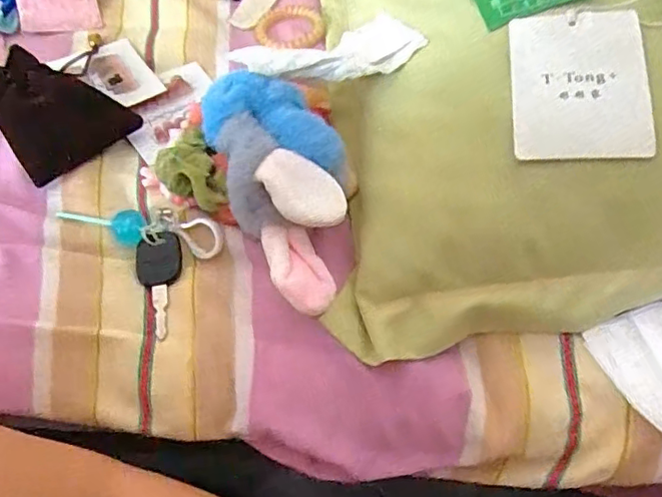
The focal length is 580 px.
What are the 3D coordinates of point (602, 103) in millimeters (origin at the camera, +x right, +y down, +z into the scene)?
(137, -73, 301)

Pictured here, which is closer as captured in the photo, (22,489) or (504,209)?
(22,489)

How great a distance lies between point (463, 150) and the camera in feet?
1.022

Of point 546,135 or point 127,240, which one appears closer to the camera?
point 546,135

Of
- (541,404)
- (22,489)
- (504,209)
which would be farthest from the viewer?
(541,404)

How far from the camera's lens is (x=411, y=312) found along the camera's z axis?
30.9 cm

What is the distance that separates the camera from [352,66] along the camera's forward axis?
0.341 metres

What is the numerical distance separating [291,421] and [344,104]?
20.8cm

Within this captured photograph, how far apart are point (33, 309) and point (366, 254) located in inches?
7.20

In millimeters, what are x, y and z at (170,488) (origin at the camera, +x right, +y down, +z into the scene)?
(-81, 121, 288)

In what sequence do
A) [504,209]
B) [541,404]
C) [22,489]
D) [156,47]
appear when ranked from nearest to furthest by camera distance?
[22,489] < [504,209] < [541,404] < [156,47]

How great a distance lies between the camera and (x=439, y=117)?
0.327 m

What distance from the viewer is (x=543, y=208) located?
0.293 metres

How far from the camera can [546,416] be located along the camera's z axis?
0.325m

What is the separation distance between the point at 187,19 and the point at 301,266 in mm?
240

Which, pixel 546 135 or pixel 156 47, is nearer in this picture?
pixel 546 135

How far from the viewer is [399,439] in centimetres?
31.7

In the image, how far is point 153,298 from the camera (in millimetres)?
316

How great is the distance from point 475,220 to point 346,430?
128mm

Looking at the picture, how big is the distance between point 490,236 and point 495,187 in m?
0.025

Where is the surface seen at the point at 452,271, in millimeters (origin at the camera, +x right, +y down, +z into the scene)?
(63, 12, 305)

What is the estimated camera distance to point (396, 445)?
0.317m

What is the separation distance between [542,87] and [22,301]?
0.982ft
